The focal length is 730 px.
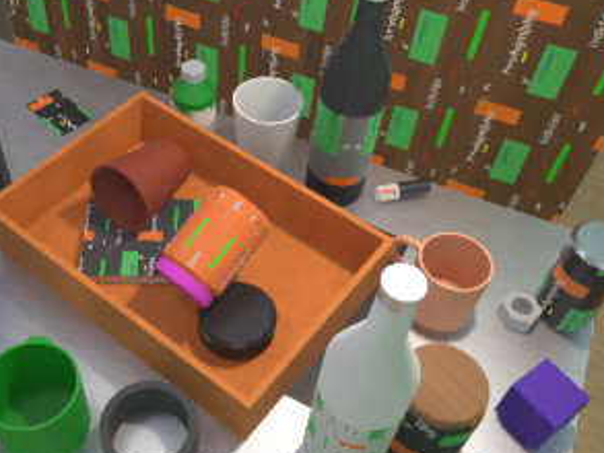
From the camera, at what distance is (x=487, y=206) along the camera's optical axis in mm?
963

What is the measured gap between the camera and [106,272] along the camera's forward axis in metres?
0.806

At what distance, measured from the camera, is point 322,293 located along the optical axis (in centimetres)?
84.3

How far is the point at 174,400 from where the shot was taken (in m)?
0.700

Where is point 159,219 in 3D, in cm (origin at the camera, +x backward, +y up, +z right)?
(-86.4, 0.9, -17.3)

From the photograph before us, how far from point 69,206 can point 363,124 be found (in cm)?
37.3

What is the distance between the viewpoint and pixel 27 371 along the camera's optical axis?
702 mm

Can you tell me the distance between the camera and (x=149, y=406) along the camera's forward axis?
0.723 meters

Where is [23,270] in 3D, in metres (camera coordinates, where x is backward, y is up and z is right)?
(-0.819, -0.052, -0.325)

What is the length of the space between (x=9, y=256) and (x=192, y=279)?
256 millimetres

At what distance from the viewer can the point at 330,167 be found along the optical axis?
0.883 m

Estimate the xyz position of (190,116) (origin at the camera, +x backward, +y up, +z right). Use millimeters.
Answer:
(-922, 141, -144)

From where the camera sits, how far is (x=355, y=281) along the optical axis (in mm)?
770

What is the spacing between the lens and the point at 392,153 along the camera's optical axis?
1.441 meters
